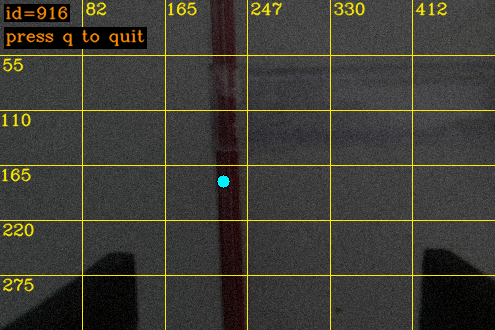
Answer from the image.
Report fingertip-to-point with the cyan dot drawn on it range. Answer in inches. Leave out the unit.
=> 5.1
